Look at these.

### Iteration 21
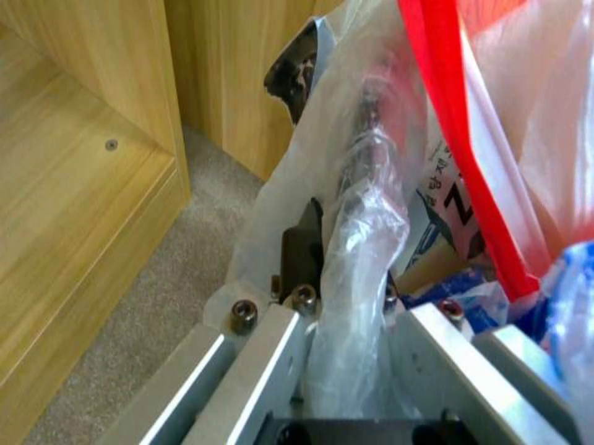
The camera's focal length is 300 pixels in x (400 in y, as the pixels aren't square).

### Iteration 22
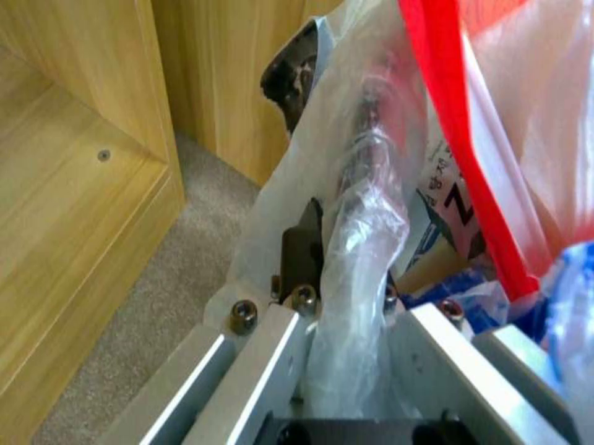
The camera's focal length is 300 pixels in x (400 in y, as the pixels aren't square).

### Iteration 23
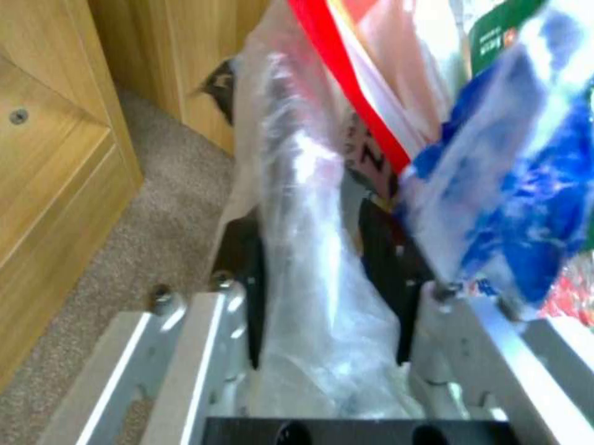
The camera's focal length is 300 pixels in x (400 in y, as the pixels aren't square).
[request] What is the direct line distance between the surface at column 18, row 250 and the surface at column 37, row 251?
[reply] 17 mm
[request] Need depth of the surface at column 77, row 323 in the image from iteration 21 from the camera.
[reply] 321 mm
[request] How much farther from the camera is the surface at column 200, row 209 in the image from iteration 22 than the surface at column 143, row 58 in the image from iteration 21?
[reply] 164 mm
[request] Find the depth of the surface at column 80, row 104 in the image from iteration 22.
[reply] 383 mm
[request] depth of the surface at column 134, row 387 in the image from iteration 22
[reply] 353 mm
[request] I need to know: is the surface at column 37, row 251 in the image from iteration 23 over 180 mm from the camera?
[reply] Yes
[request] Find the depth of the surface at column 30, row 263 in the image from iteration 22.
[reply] 300 mm
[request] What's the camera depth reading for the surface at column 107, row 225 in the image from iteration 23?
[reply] 328 mm
